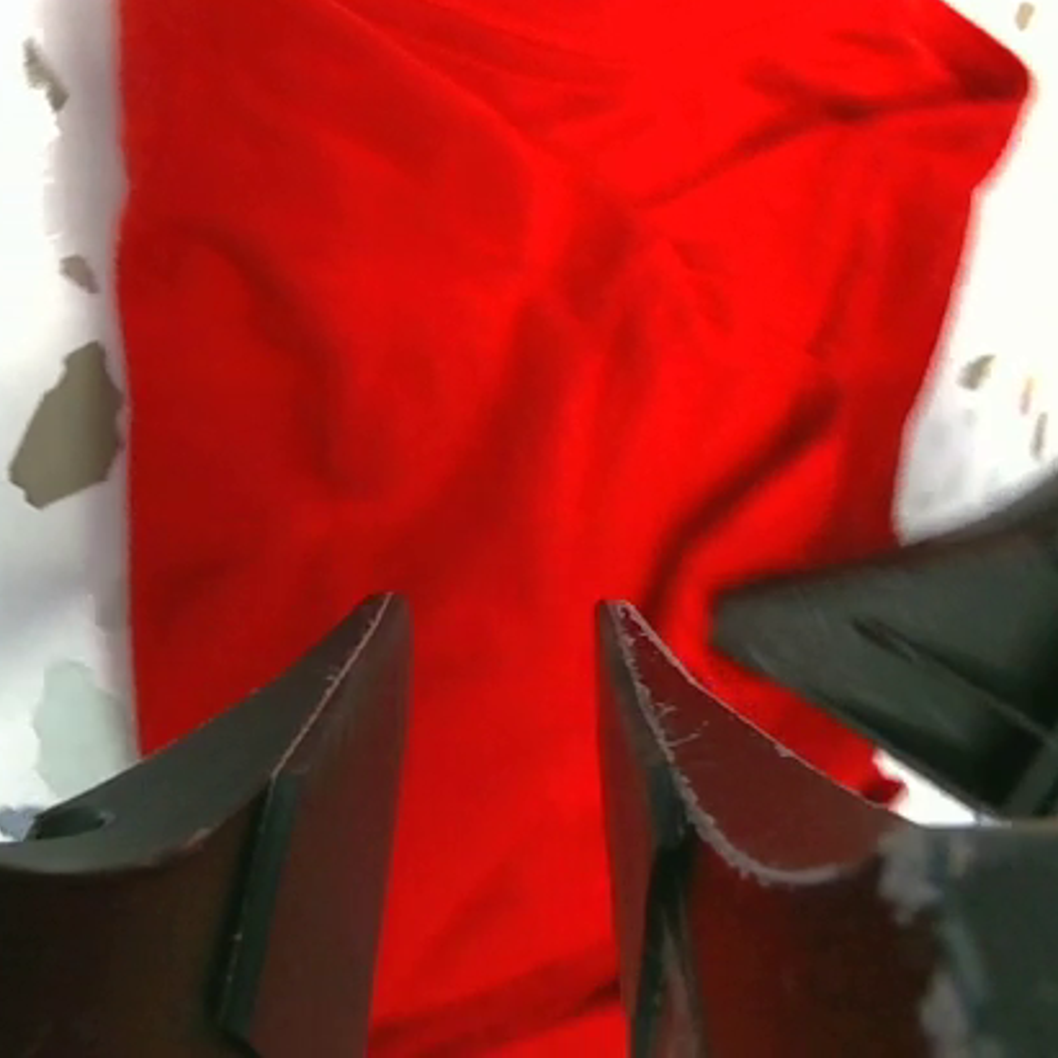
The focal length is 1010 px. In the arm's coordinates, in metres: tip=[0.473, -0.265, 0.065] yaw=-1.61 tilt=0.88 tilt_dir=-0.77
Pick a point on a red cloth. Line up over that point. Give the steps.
Red cloth: at (541, 271)
Spot straight below the gripper: (355, 540)
Error right in the image ~ 0.041 m
Error up in the image ~ 0.047 m
Image right, in the arm's axes = (cos(yaw), sin(yaw)) = (cos(-1.61), sin(-1.61)) = (-0.039, -0.999)
Image up, in the arm's axes = (-sin(yaw), cos(yaw)) = (0.999, -0.039)
Move = error right * image right + error up * image up = 0.041 * (-0.039, -0.999) + 0.047 * (0.999, -0.039) = (0.045, -0.043) m
New position = tip + move = (0.473, -0.265) + (0.045, -0.043) = (0.518, -0.308) m
Length of the move = sqrt(0.045**2 + (-0.043)**2) = 0.062 m
Lined up to begin with (within 0.02 m)? 0.062 >= 0.02, so no
